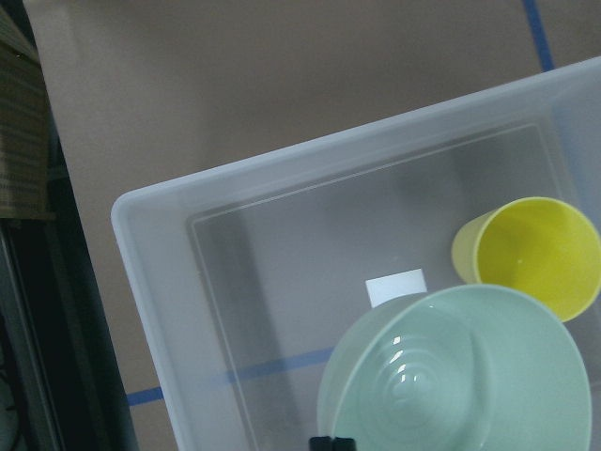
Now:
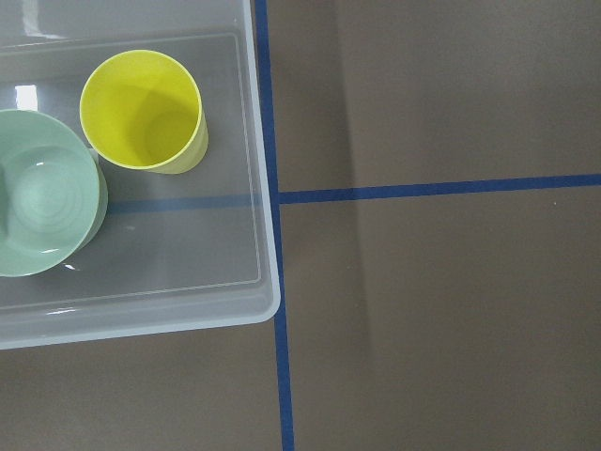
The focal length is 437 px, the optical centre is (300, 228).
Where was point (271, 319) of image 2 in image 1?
out of view
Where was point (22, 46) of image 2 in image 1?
[319, 178]
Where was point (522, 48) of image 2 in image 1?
out of view
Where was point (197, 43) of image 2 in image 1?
[499, 140]
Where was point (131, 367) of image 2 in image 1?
out of view
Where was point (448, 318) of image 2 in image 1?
out of view
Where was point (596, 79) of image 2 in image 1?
out of view
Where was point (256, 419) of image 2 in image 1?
out of view
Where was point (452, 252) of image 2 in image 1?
out of view
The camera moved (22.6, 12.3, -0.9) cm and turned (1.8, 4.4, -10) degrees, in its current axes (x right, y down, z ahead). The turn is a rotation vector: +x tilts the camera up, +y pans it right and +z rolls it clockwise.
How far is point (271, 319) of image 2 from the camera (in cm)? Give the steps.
Same point in image 1: out of view, so can't triangulate
Depth by eye ≈ 36.1 cm
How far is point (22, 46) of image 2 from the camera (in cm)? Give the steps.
Same point in image 1: (319, 178)
Lens distortion: small
Corrected for the turn = (319, 178) rotated by (-1.8, -4.4, 10) degrees = (293, 193)
Parallax in x = 293 - 22 = 271 px
Pixels from centre = 293 - 300 = -7 px
Depth = (focal length × move right - pixels from centre × move ahead) / parallax = (437 × 22.6 - (-7) × (-0.9)) / 271 = (9876.2 - 6.3) / 271 = 9869.9 / 271 = 36.4 cm
